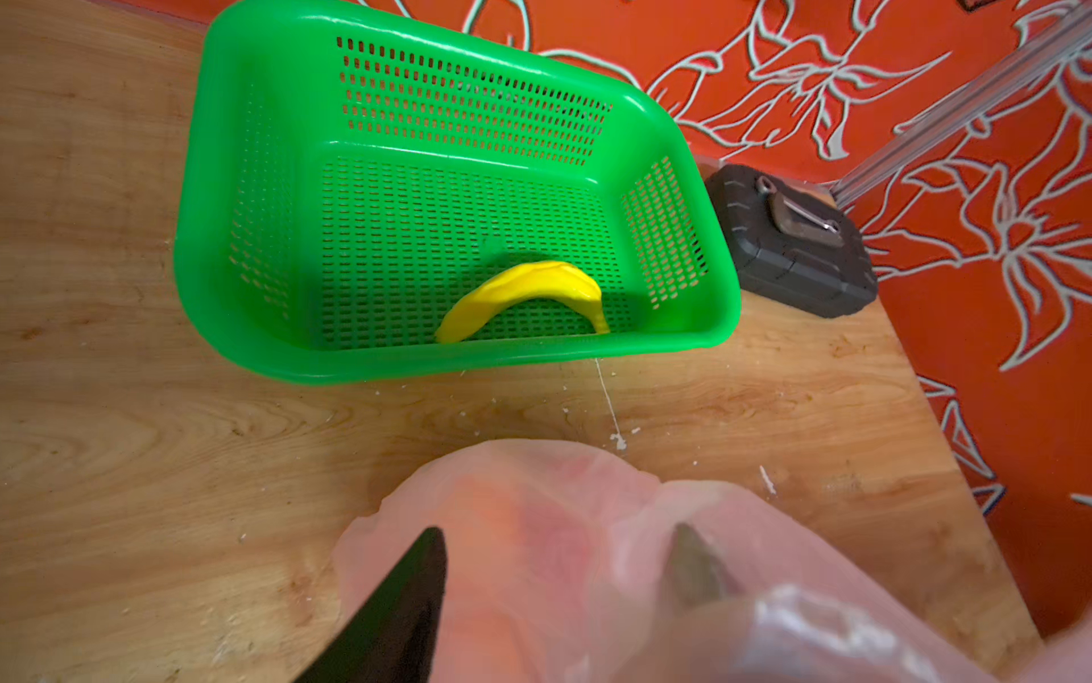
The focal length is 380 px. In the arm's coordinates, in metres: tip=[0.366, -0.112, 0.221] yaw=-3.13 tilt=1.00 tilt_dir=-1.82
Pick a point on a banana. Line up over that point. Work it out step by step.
Banana: pixel (555, 280)
Where the gripper would land: (438, 546)
Error right in the picture ≈ 0.068 m
Error up in the picture ≈ 0.191 m
Picture right, in the arm's axes = (cos(yaw), sin(yaw)) = (cos(-3.13), sin(-3.13)) = (-1.000, -0.012)
Picture up, in the arm's axes = (-sin(yaw), cos(yaw)) = (0.012, -1.000)
Move = error right × picture right + error up × picture up = 0.068 × (-1.000, -0.012) + 0.191 × (0.012, -1.000) = (-0.066, -0.192) m
New position = tip + move = (0.366, -0.112) + (-0.066, -0.192) = (0.300, -0.304) m
Distance to move = √((-0.066)² + (-0.192)²) = 0.203 m
Lined up already (within 0.02 m)? 0.203 ≥ 0.02, so no
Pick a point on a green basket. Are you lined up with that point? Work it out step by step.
Green basket: pixel (407, 157)
Where the gripper would land: (438, 546)
Error right in the picture ≈ -0.071 m
Error up in the picture ≈ 0.301 m
Picture right, in the arm's axes = (cos(yaw), sin(yaw)) = (cos(-3.13), sin(-3.13)) = (-1.000, -0.012)
Picture up, in the arm's axes = (-sin(yaw), cos(yaw)) = (0.012, -1.000)
Move = error right × picture right + error up × picture up = -0.071 × (-1.000, -0.012) + 0.301 × (0.012, -1.000) = (0.075, -0.300) m
New position = tip + move = (0.366, -0.112) + (0.075, -0.300) = (0.441, -0.412) m
Distance to move = √(0.075² + (-0.300)²) = 0.309 m
Lined up (within 0.02 m)? 0.309 ≥ 0.02, so no
